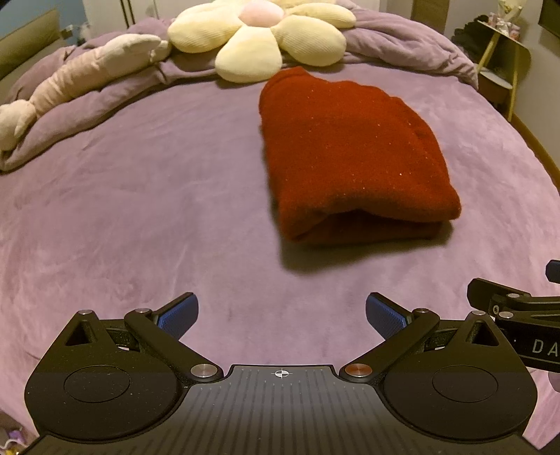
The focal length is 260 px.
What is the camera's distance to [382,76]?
1.734 feet

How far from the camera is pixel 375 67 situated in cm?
56.8

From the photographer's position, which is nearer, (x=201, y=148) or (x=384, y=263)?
(x=384, y=263)

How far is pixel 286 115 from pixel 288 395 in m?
0.285

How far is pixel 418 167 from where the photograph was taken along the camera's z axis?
0.827ft

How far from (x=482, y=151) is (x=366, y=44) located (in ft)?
1.420

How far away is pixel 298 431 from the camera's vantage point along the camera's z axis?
41mm

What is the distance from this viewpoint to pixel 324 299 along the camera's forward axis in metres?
0.226

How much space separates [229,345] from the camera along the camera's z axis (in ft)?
0.667

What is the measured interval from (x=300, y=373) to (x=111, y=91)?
73.0 cm

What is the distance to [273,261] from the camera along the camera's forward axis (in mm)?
250

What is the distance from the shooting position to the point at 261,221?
11.04 inches

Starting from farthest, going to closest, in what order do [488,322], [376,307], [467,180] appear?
[467,180] > [376,307] > [488,322]

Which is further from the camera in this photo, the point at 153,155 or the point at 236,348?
the point at 153,155

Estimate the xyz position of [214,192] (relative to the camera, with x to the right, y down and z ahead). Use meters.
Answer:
(-0.081, -0.044, 0.308)

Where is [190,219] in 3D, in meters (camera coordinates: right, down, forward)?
(-0.102, -0.009, 0.280)

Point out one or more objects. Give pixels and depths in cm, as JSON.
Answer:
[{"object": "red garment", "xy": [354, 158], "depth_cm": 23.8}, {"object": "purple bed", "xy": [140, 210], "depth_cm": 29.1}, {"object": "long pale plush toy", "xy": [88, 77], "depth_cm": 45.3}, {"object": "flower-shaped cushion", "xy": [259, 35], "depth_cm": 51.4}]

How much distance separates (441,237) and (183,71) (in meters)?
0.655
